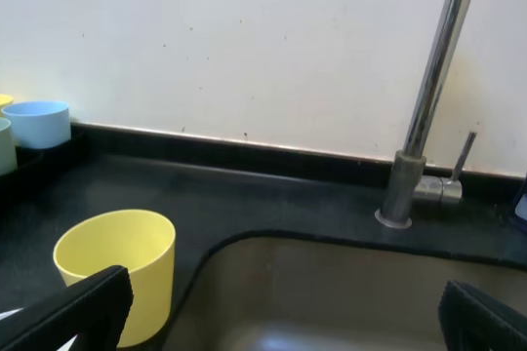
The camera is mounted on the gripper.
gripper lateral delta to the metal faucet at pixel (425, 107) - right 163 mm
the metal faucet at pixel (425, 107) depth from viewpoint - 383 mm
